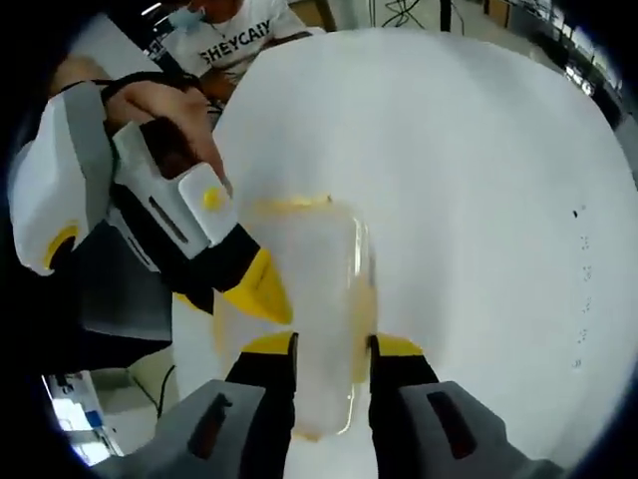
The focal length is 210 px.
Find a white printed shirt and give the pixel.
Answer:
(239, 40)

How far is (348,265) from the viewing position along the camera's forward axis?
7.91 inches

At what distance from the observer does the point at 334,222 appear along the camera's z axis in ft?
0.704

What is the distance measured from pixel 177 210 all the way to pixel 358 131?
8.99 inches

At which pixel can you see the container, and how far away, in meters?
(309, 309), 0.201 meters

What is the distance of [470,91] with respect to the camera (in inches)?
8.14

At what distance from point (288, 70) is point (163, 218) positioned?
417mm

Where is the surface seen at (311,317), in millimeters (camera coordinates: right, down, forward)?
(-16, 74, 199)

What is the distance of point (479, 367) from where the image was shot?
142mm

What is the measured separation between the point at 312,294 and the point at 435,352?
0.440ft

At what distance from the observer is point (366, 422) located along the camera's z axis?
15.8 cm

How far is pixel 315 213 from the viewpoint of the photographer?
0.729 feet

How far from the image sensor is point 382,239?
0.198 m

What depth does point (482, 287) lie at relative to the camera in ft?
0.527

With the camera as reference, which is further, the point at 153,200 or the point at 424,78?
the point at 424,78

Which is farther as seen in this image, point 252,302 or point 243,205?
point 243,205

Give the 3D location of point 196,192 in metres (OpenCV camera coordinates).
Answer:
(-0.050, -0.020, 0.068)

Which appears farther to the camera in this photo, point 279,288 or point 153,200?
point 279,288

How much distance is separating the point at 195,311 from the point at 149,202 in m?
0.235
